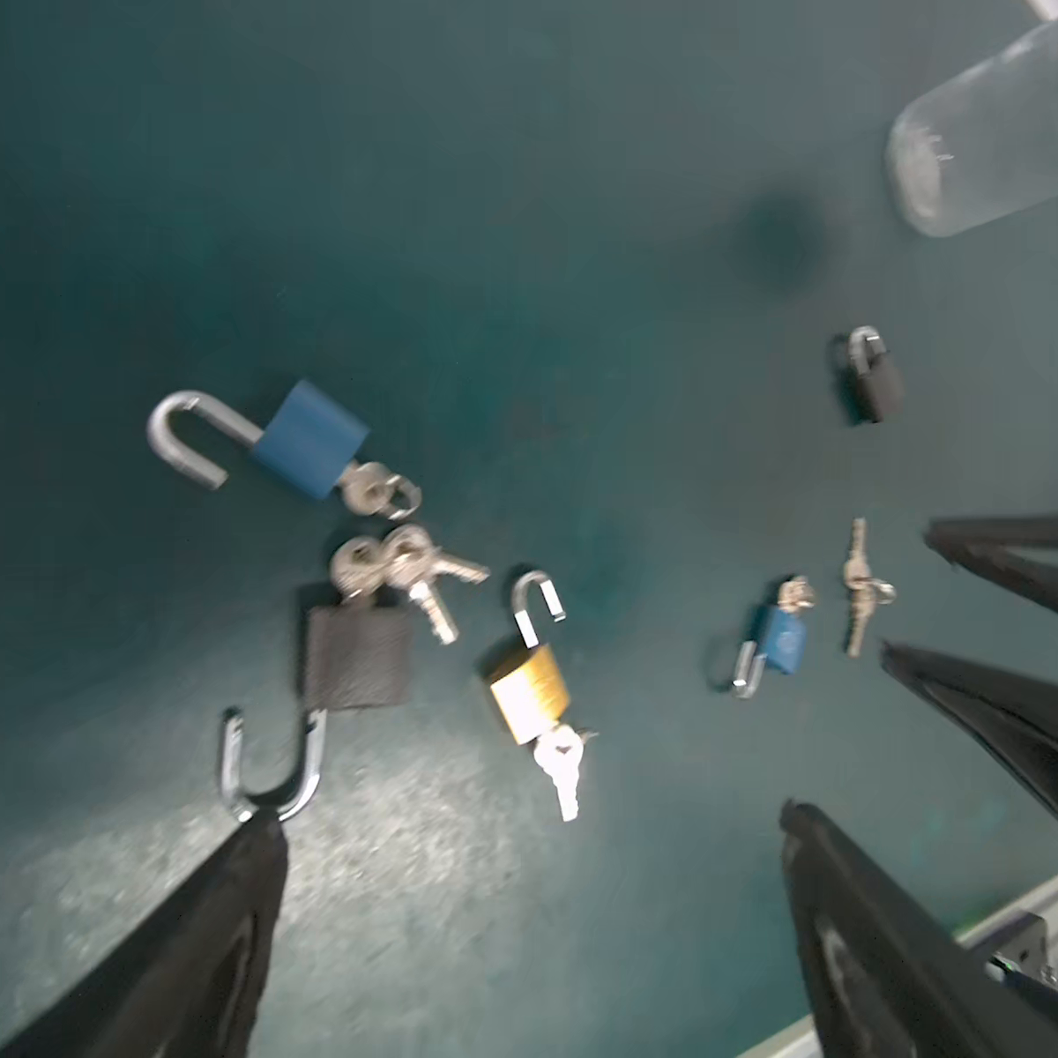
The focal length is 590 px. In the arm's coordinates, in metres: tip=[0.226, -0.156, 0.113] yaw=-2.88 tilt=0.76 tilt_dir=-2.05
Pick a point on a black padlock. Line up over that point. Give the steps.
Black padlock: at (359, 655)
Going straight down, the gripper lands at: (344, 710)
Gap right in the picture: about 0.004 m
Gap up in the picture: about 0.014 m
Picture right, in the arm's axes = (cos(yaw), sin(yaw)) = (cos(-2.88), sin(-2.88)) = (-0.966, -0.259)
Picture up, in the arm's axes = (-sin(yaw), cos(yaw)) = (0.259, -0.966)
Move = gap right * picture right + gap up * picture up = 0.004 * (-0.966, -0.259) + 0.014 * (0.259, -0.966) = (0.000, -0.015) m
Goal = tip + move = (0.226, -0.156) + (0.000, -0.015) = (0.226, -0.171) m
Distance to move = sqrt(0.000^2 + (-0.015)^2) = 0.015 m
Lined up before moving (within 0.02 m)? 0.015 < 0.02, so yes
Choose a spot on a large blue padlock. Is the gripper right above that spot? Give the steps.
Large blue padlock: at (309, 439)
Going straight down, the gripper lands at: (344, 710)
Gap right in the picture: about -0.012 m
Gap up in the picture: about 0.076 m
Picture right, in the arm's axes = (cos(yaw), sin(yaw)) = (cos(-2.88), sin(-2.88)) = (-0.966, -0.259)
Picture up, in the arm's axes = (-sin(yaw), cos(yaw)) = (0.259, -0.966)
Move = gap right * picture right + gap up * picture up = -0.012 * (-0.966, -0.259) + 0.076 * (0.259, -0.966) = (0.031, -0.070) m
Goal = tip + move = (0.226, -0.156) + (0.031, -0.070) = (0.257, -0.226) m
Distance to move = sqrt(0.031^2 + (-0.070)^2) = 0.077 m
Lined up (within 0.02 m)? 0.077 >= 0.02, so no
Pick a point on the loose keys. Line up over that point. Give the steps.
Loose keys: at (857, 587)
Going straight down, the gripper lands at: (344, 710)
Gap right in the picture: about 0.292 m
Gap up in the picture: about 0.023 m
Picture right, in the arm's axes = (cos(yaw), sin(yaw)) = (cos(-2.88), sin(-2.88)) = (-0.966, -0.259)
Picture up, in the arm's axes = (-sin(yaw), cos(yaw)) = (0.259, -0.966)
Move = gap right * picture right + gap up * picture up = 0.292 * (-0.966, -0.259) + 0.023 * (0.259, -0.966) = (-0.276, -0.098) m
Goal = tip + move = (0.226, -0.156) + (-0.276, -0.098) = (-0.050, -0.254) m
Distance to move = sqrt((-0.276)^2 + (-0.098)^2) = 0.293 m
Lined up before moving (within 0.02 m)? 0.293 >= 0.02, so no
